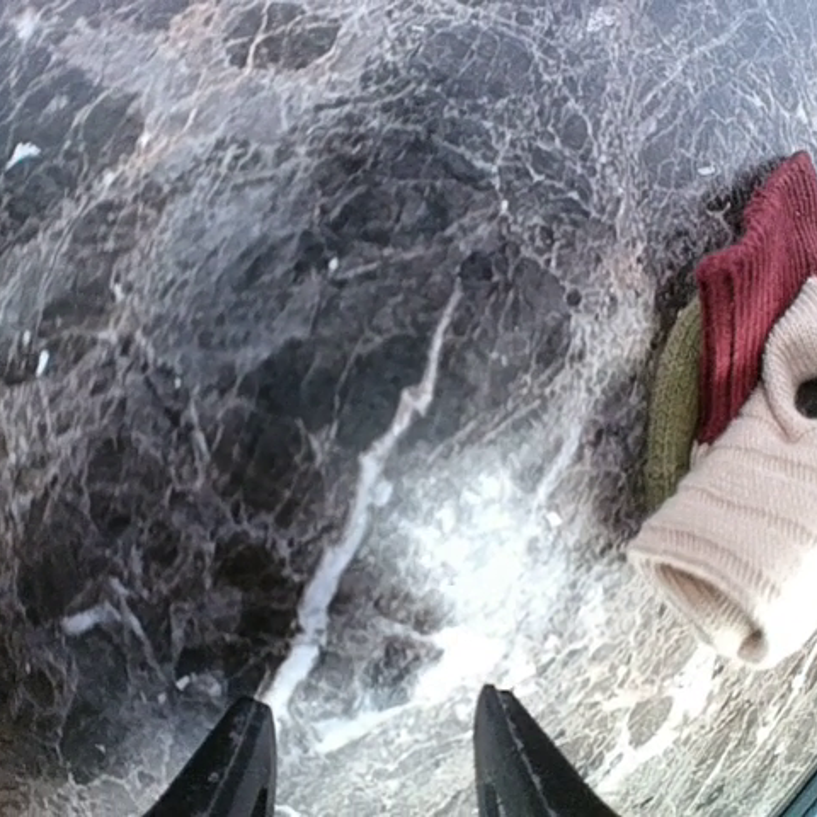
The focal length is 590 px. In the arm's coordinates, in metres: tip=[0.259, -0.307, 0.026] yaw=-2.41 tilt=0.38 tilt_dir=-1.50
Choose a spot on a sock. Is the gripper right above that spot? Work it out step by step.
Sock: at (748, 281)
Spot straight below the gripper: (359, 681)
Gap right in the picture ≈ 0.077 m
Gap up in the picture ≈ 0.077 m
Picture right, in the arm's axes = (cos(yaw), sin(yaw)) = (cos(-2.41), sin(-2.41)) = (-0.744, -0.668)
Picture up, in the arm's axes = (-sin(yaw), cos(yaw)) = (0.668, -0.744)
Move = gap right × picture right + gap up × picture up = 0.077 × (-0.744, -0.668) + 0.077 × (0.668, -0.744) = (-0.006, -0.109) m
New position = tip + move = (0.259, -0.307) + (-0.006, -0.109) = (0.253, -0.416) m
Length of the move = √((-0.006)² + (-0.109)²) = 0.109 m
Lined up (within 0.02 m)? 0.109 ≥ 0.02, so no
